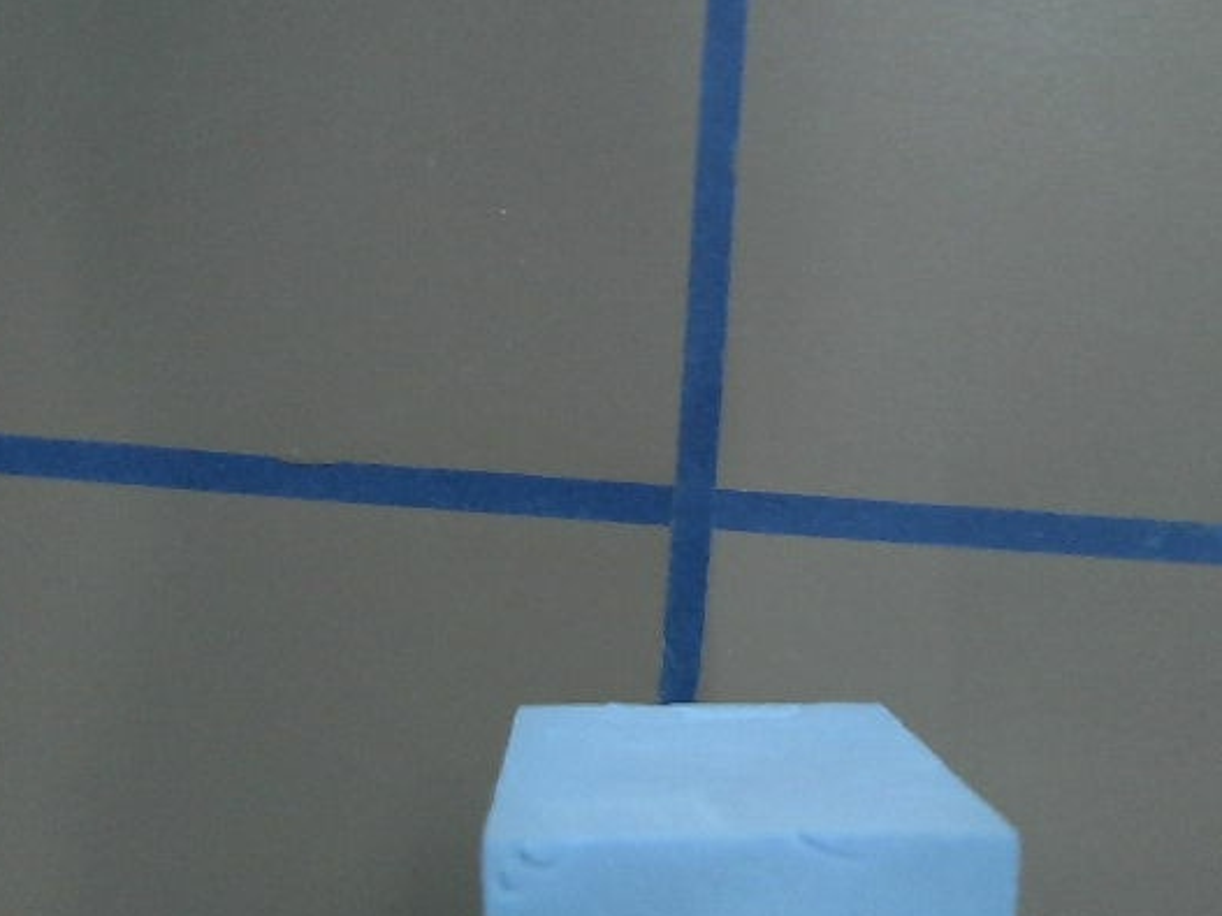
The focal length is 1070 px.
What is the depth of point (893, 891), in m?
0.122
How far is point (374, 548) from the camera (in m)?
0.258
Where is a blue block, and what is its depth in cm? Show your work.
Location: (668, 842)
Edge pixels: (483, 844), (1016, 844)
Size in the image = 1016 - 483 = 533 px
True size ≈ 6.1 cm
Depth = focal length × true size / size in the image = 1070 × 6.1 / 533 = 12.2 cm
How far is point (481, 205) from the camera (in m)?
0.259
